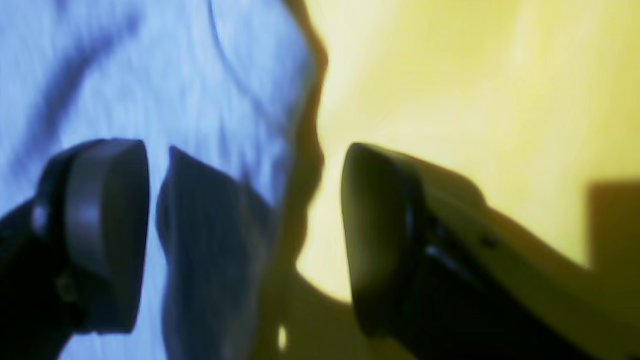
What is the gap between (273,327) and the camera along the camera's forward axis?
12.9 cm

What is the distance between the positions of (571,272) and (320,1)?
89mm

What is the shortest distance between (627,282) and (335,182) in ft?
0.216

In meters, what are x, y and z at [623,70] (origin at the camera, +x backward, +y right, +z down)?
(-0.109, 0.062, -0.023)

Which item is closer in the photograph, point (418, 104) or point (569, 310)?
point (569, 310)

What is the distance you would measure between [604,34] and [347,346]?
0.093m

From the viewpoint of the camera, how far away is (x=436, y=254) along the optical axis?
79mm

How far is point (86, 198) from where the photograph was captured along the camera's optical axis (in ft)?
0.246

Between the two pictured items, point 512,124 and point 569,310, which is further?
point 512,124

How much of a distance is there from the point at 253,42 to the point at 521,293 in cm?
9.6

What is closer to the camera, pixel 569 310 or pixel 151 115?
pixel 569 310

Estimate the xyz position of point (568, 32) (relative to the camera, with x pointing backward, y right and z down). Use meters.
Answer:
(-0.112, 0.053, -0.032)

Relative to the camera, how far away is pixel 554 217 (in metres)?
0.112

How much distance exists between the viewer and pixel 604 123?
0.110 meters

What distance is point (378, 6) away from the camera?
4.84 inches

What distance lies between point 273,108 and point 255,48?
0.019 metres

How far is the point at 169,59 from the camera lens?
0.140 meters

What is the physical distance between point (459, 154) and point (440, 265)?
0.152ft

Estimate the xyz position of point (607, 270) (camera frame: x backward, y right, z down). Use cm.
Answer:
(-10.9, 6.0, 2.0)

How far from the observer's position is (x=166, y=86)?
5.51 inches

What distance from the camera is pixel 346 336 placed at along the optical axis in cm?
12.5
